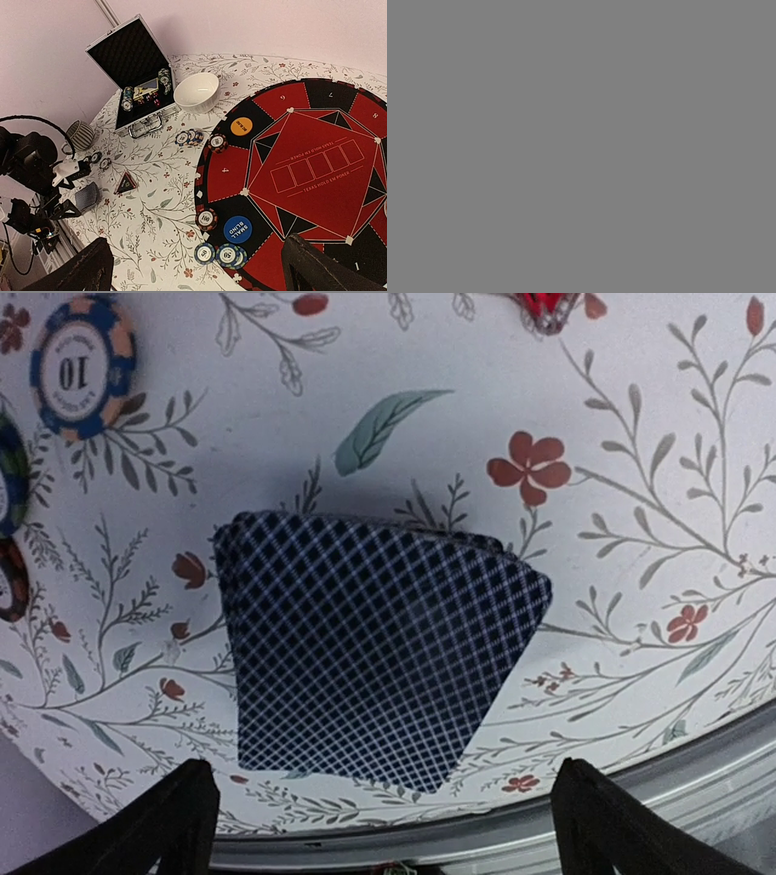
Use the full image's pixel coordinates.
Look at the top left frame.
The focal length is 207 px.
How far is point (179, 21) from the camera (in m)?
0.604
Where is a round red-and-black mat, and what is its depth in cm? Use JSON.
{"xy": [314, 170], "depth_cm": 32.4}
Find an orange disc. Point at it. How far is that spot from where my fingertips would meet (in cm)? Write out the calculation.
Where the fingertips would meet: at (197, 250), depth ≈ 9.3 cm
Orange disc: at (242, 127), depth ≈ 43.9 cm
Forward = object depth − fingertip depth = 43.9 − 9.3 = 34.6 cm
Right of the fingertips ≈ 10.2 cm
Down from the fingertips ≈ -9.0 cm
Distance = √(forward² + right² + down²) = √(34.6² + 10.2² + (-9.0)²) = 37.2 cm
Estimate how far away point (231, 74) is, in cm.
56.2
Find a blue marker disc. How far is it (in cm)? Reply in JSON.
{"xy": [238, 228], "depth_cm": 32.1}
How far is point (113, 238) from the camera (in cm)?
40.9
